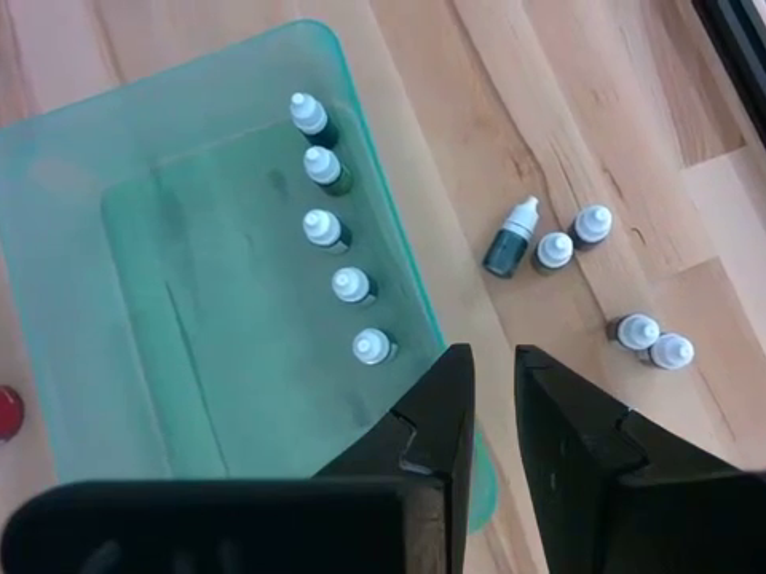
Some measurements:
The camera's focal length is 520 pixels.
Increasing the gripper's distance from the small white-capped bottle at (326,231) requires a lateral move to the right.
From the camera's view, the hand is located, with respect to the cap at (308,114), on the right.
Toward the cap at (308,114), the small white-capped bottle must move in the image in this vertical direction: up.
